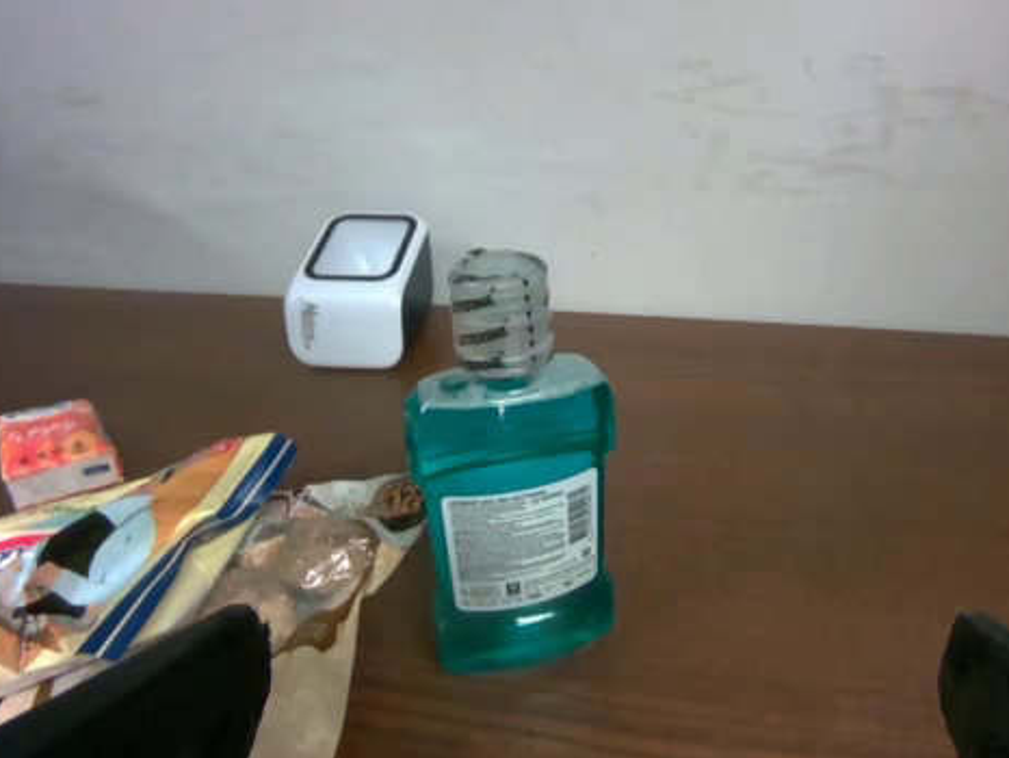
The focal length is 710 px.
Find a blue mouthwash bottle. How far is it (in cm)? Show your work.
Location: (509, 414)
Endpoints: (411, 466), (608, 452)
Span in pixels = √((608 - 411)² + (466 - 452)²) = 197 px
Actual span ≈ 6.9 cm
Depth = focal length · actual span / span in pixels = 710 · 6.9 / 197 = 24.9 cm
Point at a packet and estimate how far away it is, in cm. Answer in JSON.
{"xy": [68, 581], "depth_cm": 24.1}
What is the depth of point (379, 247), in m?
0.549
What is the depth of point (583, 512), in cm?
26.2
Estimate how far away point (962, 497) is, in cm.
39.9
